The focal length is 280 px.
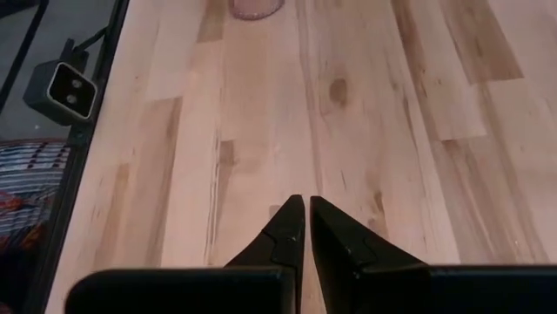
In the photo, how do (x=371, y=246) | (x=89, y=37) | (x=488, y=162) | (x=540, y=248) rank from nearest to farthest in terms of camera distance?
(x=371, y=246) → (x=540, y=248) → (x=488, y=162) → (x=89, y=37)

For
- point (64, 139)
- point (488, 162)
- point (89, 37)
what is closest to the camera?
point (488, 162)

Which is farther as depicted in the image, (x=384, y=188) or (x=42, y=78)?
(x=42, y=78)

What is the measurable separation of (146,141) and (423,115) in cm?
25.5

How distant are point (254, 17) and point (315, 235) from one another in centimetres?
29.4

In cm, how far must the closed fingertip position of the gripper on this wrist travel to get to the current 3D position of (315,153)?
13.5

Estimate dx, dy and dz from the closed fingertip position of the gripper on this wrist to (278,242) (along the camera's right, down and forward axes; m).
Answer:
(-0.012, 0.001, -0.041)

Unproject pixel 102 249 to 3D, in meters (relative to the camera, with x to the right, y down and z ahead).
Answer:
(-0.155, 0.076, 0.238)

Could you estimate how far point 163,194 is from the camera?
249mm

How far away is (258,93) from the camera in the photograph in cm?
27.5

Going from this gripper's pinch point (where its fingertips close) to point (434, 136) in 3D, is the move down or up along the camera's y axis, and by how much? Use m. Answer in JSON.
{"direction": "up", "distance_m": 0.037}

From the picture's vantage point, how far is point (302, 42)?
29.3 cm

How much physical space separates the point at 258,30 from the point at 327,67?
9.5 cm

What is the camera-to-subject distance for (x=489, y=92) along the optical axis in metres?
0.237

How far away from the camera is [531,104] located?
0.746ft

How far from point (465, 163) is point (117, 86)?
34.8 centimetres

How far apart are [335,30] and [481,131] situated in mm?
167

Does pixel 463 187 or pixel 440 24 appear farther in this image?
pixel 440 24

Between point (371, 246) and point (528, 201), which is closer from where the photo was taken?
point (371, 246)

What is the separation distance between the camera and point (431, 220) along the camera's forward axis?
0.206 metres

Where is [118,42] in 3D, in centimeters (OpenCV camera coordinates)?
(-20.2, -14.2, 34.0)

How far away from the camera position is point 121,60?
326mm

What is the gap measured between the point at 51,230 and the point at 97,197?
48 mm

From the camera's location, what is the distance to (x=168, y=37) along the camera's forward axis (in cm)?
32.9

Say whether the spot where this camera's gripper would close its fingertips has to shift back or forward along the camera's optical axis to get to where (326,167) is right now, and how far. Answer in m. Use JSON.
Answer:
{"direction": "forward", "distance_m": 0.125}

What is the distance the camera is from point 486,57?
0.823 feet

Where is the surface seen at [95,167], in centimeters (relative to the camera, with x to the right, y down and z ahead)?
(-18.4, 0.8, 27.2)
